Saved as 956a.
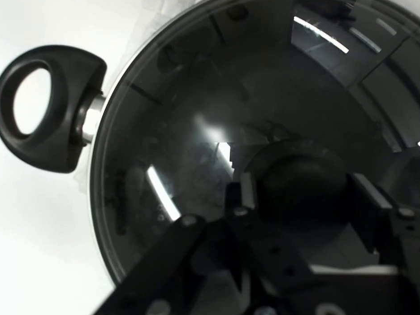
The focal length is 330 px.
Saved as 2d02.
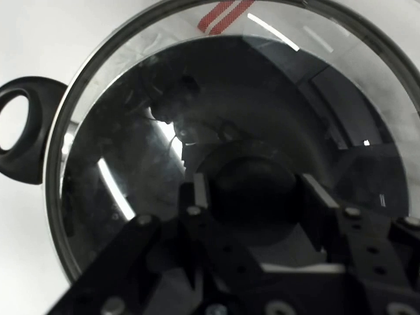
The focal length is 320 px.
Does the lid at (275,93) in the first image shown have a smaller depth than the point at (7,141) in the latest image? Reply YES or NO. YES
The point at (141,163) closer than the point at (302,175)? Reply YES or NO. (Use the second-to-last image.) NO
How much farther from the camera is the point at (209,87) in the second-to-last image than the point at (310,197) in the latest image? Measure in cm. 6.0 centimeters
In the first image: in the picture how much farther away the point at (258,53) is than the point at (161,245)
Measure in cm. ~9.7 centimeters
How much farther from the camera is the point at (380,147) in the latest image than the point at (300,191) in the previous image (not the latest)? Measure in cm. 6.2 centimeters
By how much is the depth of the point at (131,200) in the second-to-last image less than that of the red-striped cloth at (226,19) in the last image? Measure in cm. 10.8 centimeters
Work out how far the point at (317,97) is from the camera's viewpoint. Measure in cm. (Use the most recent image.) ~20.9 centimeters
